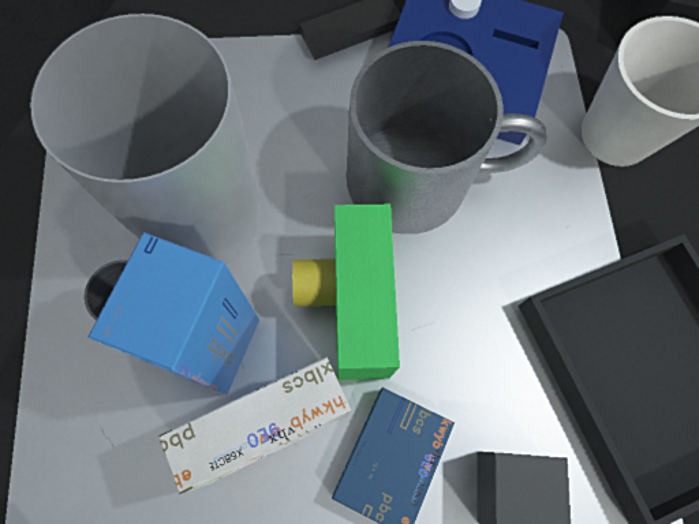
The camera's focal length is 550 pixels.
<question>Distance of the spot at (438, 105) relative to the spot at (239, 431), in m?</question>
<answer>0.23</answer>
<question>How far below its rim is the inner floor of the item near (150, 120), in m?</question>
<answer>0.13</answer>
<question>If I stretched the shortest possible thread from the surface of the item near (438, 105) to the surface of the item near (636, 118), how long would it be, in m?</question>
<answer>0.05</answer>
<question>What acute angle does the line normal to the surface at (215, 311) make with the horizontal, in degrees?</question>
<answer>0</answer>
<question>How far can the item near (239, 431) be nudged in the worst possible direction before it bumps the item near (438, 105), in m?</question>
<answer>0.10</answer>
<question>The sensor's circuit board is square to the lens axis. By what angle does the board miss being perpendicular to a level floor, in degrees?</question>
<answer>72</answer>
